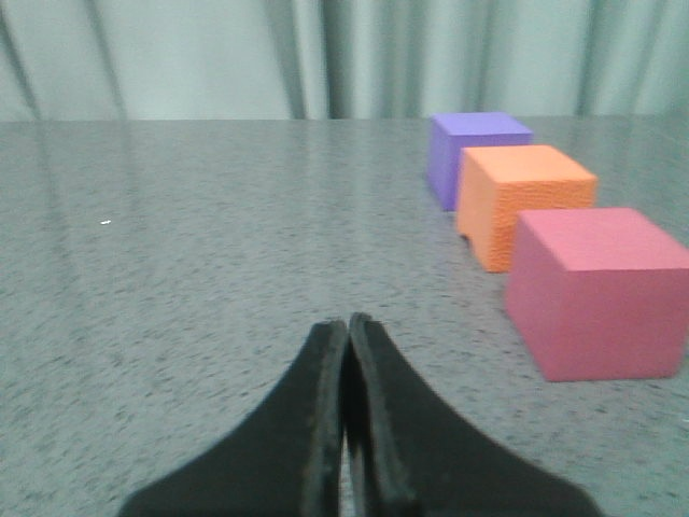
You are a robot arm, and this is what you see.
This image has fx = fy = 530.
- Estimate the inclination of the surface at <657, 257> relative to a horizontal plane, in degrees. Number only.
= 1
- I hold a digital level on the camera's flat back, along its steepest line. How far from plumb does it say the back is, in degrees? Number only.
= 30
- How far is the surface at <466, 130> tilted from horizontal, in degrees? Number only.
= 2
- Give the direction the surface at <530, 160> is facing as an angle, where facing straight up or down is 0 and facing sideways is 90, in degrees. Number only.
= 1
